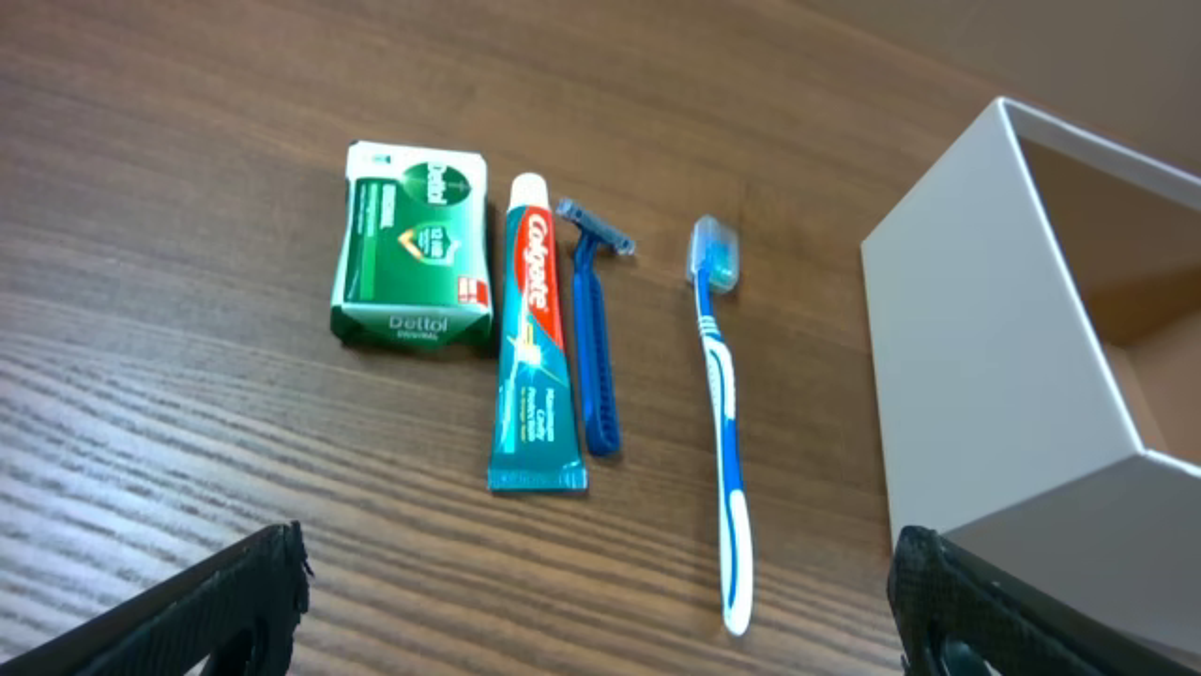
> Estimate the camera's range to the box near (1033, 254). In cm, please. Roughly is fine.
approx. 22 cm
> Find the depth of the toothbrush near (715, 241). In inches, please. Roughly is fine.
approx. 12 in
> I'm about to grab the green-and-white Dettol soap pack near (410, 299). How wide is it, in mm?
approx. 51 mm
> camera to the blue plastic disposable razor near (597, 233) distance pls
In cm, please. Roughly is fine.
approx. 28 cm
